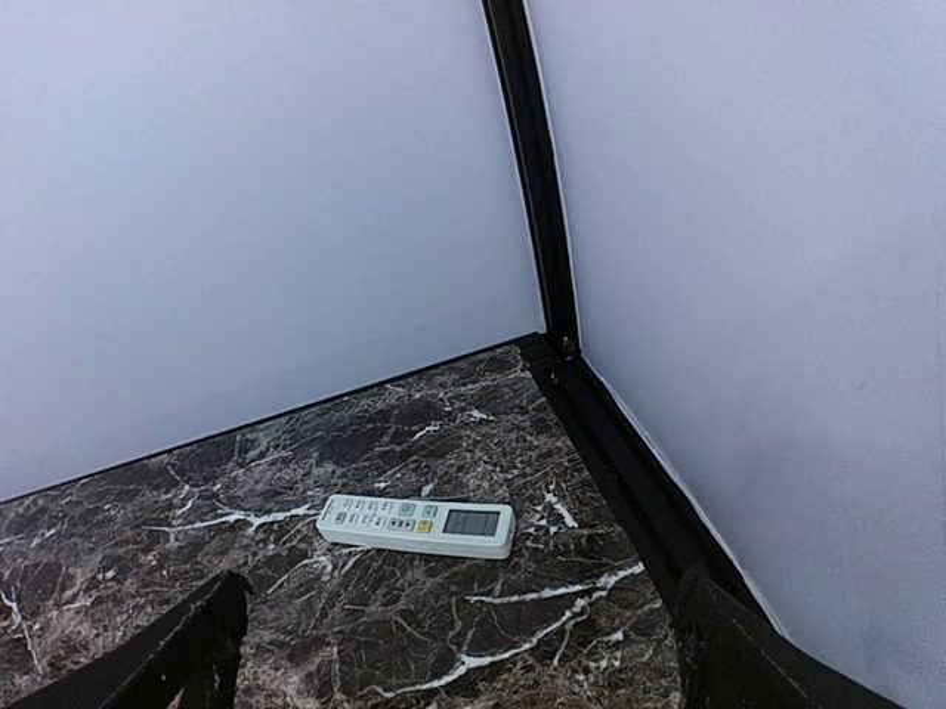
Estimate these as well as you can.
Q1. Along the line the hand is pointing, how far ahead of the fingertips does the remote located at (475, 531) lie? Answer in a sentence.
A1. Depth-wise, along the approach, the remote located at (475, 531) lies in front of the fingers by 18.7 centimetres.

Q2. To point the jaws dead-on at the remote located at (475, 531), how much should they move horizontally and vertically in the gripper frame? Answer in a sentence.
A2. The sideways and vertical offset from the gripper's axis to the remote located at (475, 531) is 1.0 centimetres to the right and 16.5 centimetres down.

